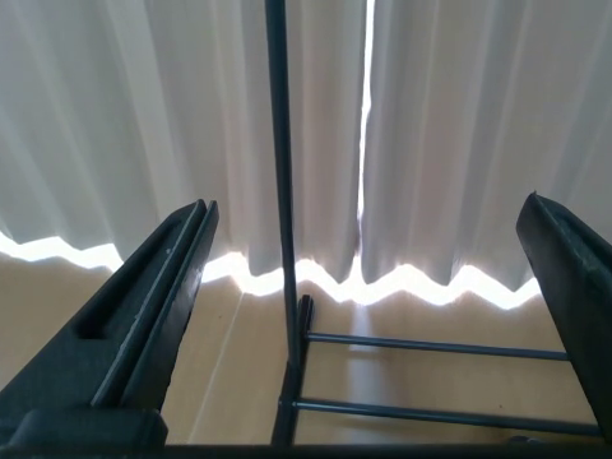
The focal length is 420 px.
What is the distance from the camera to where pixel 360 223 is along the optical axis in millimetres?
875

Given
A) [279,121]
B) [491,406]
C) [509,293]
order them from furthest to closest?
[509,293]
[491,406]
[279,121]

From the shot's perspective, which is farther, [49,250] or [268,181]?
[49,250]

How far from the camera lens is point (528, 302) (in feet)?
2.856

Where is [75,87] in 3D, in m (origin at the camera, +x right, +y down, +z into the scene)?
(-0.431, -0.268, 0.803)

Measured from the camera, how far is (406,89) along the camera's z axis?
702 mm

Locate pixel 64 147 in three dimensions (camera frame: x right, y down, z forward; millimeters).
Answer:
(-506, -173, 900)

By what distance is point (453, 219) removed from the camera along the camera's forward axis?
32.63 inches

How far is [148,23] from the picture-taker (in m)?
0.709

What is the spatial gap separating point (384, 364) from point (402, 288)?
0.673 ft

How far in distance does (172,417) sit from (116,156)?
53.0 centimetres

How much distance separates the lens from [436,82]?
0.696 meters

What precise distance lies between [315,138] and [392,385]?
19.10 inches

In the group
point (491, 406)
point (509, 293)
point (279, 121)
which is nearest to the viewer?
point (279, 121)

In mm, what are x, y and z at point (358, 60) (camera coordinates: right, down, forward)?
(88, -279, 676)

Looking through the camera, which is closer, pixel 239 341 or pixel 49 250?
pixel 239 341

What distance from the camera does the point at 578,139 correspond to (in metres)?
0.693

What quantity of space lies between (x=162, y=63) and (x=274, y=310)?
0.517 metres

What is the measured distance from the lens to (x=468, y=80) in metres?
0.672

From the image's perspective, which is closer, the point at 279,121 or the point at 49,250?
the point at 279,121

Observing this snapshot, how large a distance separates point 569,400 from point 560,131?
1.562 feet

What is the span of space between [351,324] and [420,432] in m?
0.244

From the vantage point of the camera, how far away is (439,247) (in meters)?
0.879
